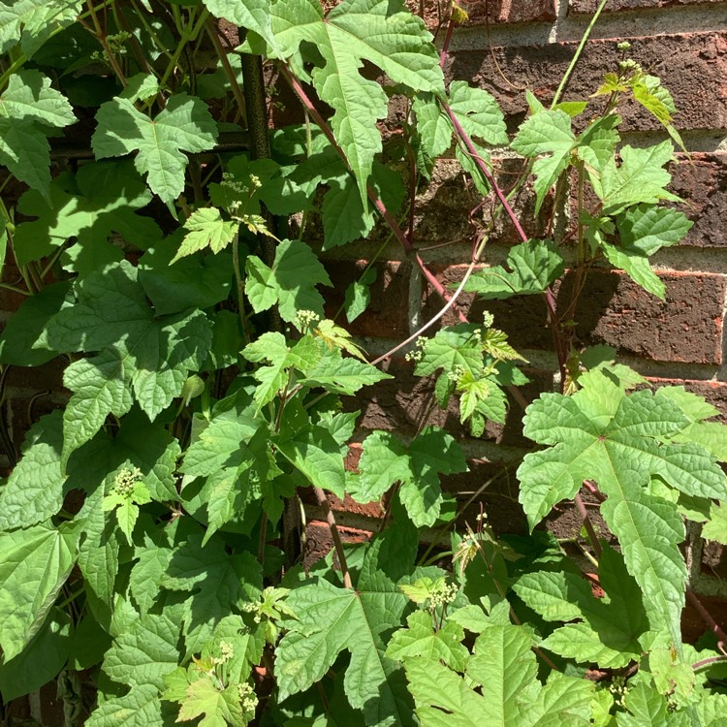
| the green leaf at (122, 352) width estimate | 11.0 cm |
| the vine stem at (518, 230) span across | 0.4 cm |
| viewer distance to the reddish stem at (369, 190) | 64.7 cm |
